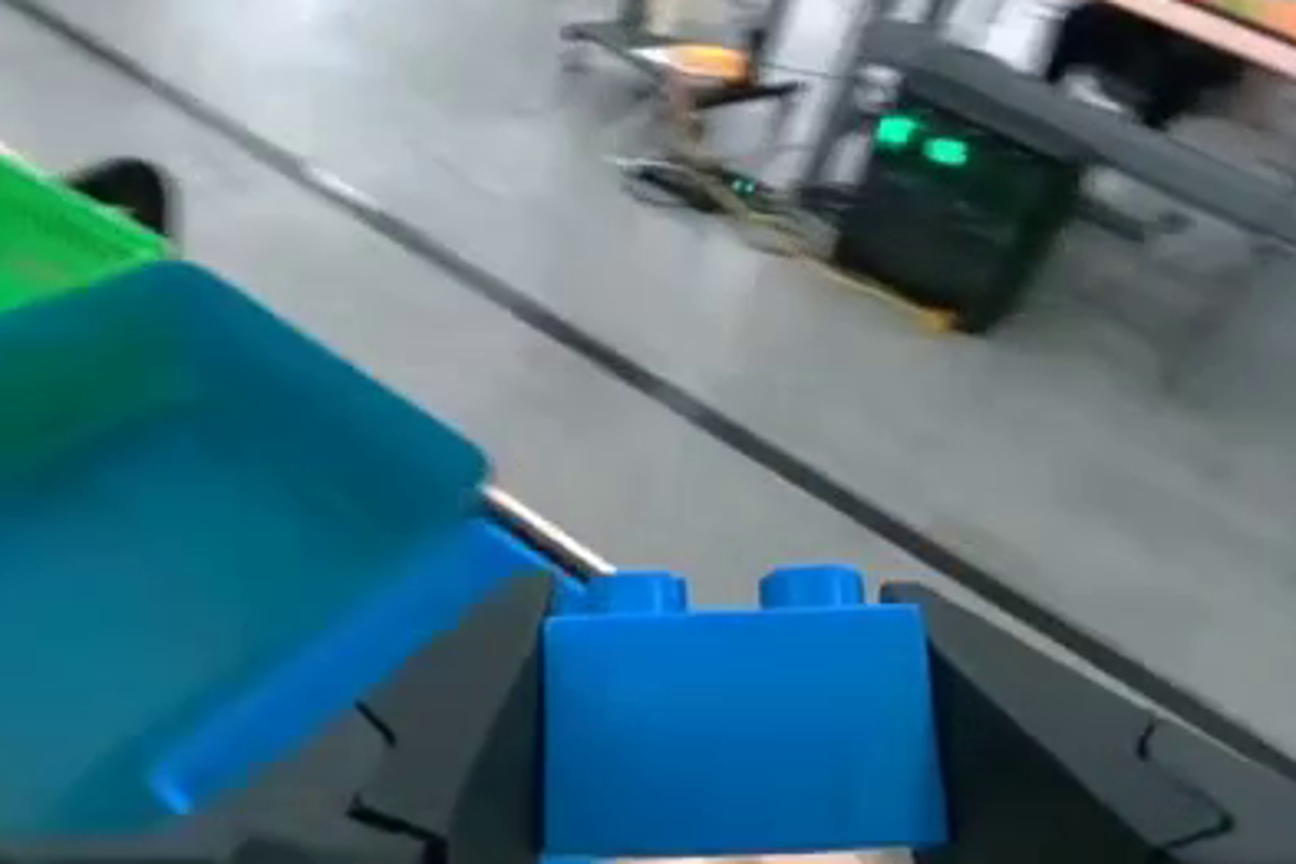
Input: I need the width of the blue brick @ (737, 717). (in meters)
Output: 0.019 m
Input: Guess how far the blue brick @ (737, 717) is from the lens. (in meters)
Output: 0.087 m
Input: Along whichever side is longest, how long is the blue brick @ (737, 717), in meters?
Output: 0.032 m
